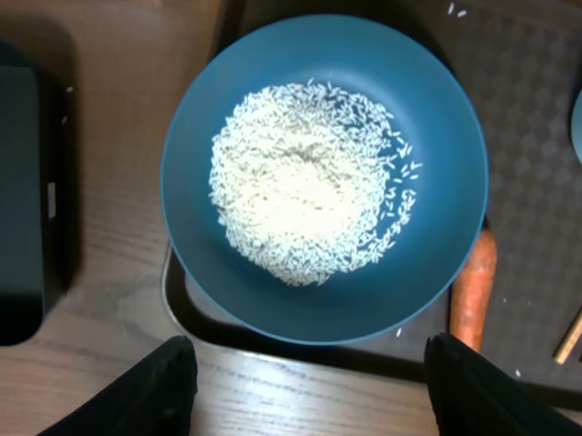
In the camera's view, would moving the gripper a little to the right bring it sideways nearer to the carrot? yes
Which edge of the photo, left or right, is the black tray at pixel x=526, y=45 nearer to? right
